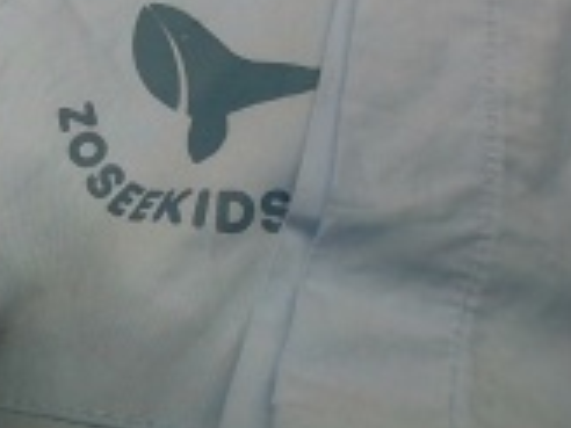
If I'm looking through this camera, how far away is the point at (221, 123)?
14.2cm
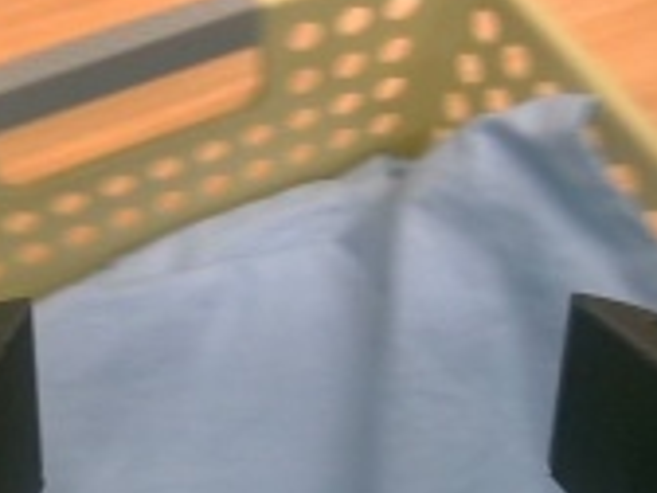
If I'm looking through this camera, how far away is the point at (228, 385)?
23.0cm
